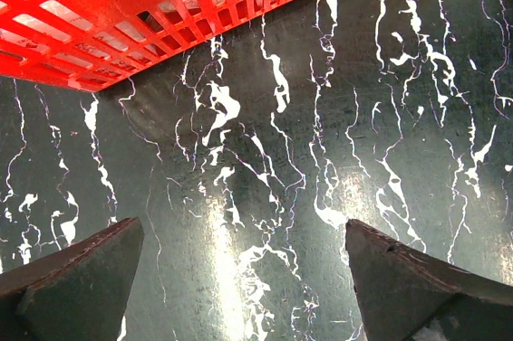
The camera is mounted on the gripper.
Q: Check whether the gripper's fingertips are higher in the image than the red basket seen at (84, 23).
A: no
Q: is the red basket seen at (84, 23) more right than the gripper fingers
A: no
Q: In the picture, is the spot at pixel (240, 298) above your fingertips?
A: no
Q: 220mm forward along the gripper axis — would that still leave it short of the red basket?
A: no
